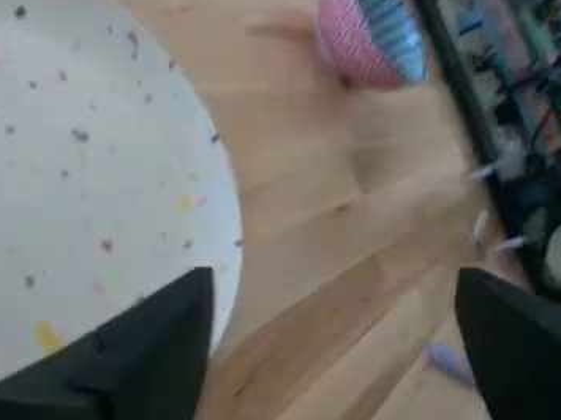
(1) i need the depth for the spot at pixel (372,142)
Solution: The spot at pixel (372,142) sits about 454 millimetres away.
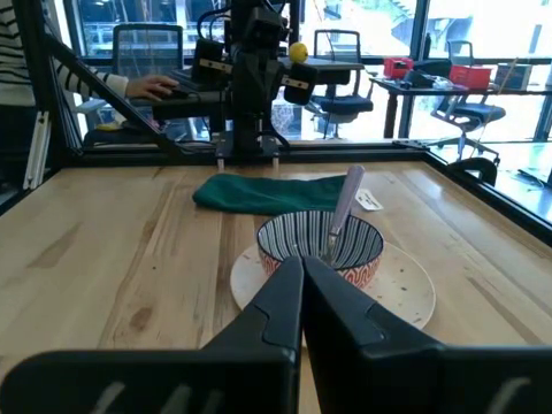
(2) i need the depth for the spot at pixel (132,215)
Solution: The spot at pixel (132,215) sits about 533 millimetres away.
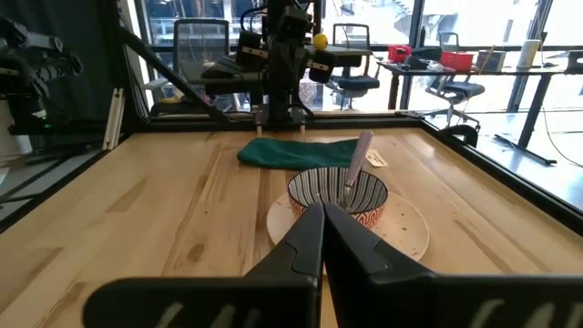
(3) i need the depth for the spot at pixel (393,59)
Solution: The spot at pixel (393,59) sits about 2740 millimetres away.
